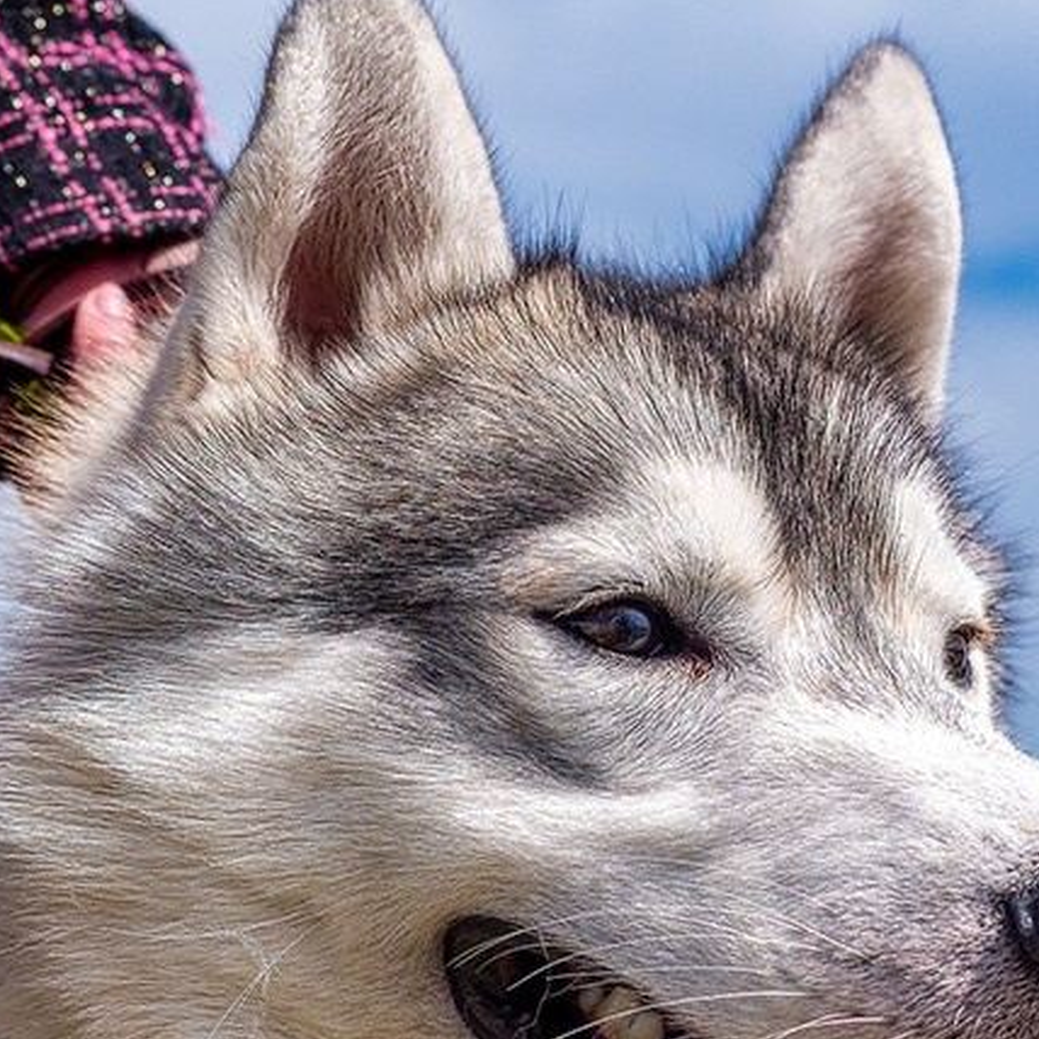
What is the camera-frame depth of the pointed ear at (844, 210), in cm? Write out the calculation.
Edges: (913, 54), (915, 412)
Actual size across the view ≈ 8.6 cm
Apparent size = √((915 - 913)² + (412 - 54)²) = 358 px
Focal length ≈ 4340 px
Distance = focal length · actual size / apparent size = 4340 · 8.6 / 358 = 104.3 cm
